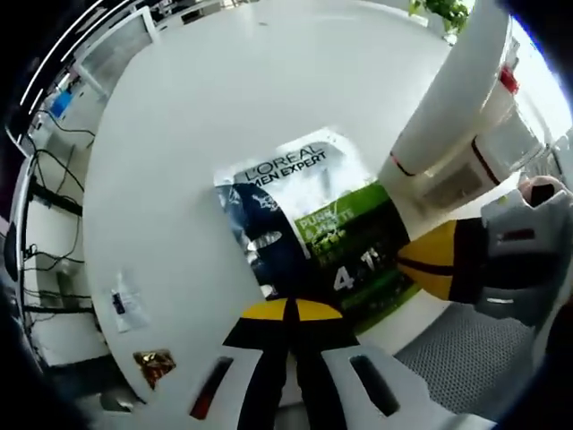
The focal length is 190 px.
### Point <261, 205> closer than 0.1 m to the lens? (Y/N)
N

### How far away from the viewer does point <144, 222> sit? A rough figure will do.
I'd say 0.14 m.

